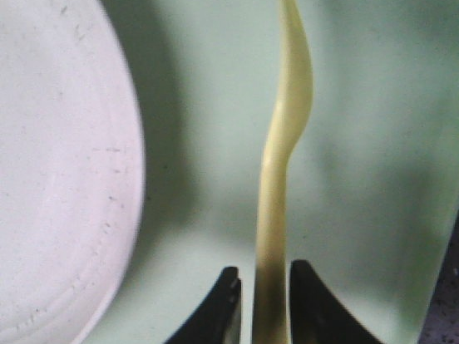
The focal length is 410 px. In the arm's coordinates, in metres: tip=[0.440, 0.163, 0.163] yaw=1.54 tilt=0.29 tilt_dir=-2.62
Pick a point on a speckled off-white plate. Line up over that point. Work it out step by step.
Speckled off-white plate: at (72, 158)
Spot straight below the gripper: (274, 296)
Error right in the image ~ -0.080 m
Error up in the image ~ 0.040 m
Image right, in the arm's axes = (cos(yaw), sin(yaw)) = (cos(1.54), sin(1.54)) = (0.031, 1.000)
Image up, in the arm's axes = (-sin(yaw), cos(yaw)) = (-1.000, 0.031)
Move = error right * image right + error up * image up = -0.080 * (0.031, 1.000) + 0.040 * (-1.000, 0.031) = (-0.042, -0.079) m
Goal = tip + move = (0.440, 0.163) + (-0.042, -0.079) = (0.398, 0.084) m
Length of the move = sqrt((-0.042)**2 + (-0.079)**2) = 0.089 m
Lined up to begin with (within 0.02 m)? 0.089 >= 0.02, so no
